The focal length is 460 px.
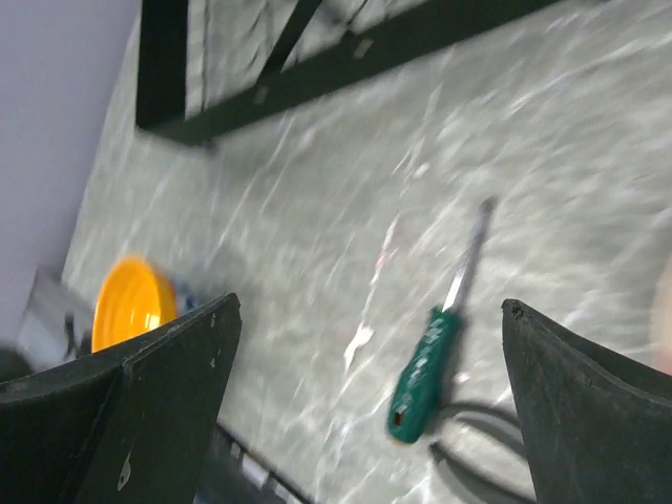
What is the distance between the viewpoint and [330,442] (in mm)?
336

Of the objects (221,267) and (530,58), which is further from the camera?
(221,267)

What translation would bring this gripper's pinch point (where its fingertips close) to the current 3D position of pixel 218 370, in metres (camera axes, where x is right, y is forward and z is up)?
(-0.044, -0.015, -0.016)

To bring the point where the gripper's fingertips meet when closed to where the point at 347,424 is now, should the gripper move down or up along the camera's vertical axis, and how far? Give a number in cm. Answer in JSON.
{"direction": "down", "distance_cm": 10.6}

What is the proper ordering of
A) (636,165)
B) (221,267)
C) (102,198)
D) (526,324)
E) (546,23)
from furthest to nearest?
(102,198)
(221,267)
(546,23)
(636,165)
(526,324)

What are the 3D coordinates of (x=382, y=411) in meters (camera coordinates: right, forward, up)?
(0.033, 0.311, -0.109)

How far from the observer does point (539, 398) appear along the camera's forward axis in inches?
4.17

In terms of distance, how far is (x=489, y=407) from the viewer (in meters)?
0.262

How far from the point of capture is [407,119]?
1.084 feet

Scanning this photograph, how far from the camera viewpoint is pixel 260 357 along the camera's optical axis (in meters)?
0.395

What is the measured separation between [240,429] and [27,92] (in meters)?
0.539

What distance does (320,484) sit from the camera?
0.336m

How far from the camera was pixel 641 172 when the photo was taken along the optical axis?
0.746 feet

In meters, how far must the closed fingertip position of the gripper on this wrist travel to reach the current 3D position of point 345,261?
0.200

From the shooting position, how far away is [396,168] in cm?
33.1

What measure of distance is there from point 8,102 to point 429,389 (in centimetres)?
65.6

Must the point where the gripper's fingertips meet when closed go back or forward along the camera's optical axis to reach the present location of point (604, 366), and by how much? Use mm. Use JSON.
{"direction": "back", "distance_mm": 66}

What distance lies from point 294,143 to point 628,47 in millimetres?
260

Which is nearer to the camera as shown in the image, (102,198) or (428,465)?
(428,465)

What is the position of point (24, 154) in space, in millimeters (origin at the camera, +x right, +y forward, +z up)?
(-416, 655, 131)

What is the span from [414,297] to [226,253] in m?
0.209

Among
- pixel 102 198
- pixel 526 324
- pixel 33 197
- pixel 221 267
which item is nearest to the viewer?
pixel 526 324

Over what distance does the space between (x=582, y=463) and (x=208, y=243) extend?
1.381 feet

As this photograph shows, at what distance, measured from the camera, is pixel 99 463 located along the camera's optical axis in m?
0.082

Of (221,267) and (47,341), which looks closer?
(221,267)

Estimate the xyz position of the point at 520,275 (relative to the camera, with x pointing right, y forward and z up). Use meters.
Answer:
(0.110, 0.262, -0.014)

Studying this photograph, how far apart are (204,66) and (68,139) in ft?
1.070
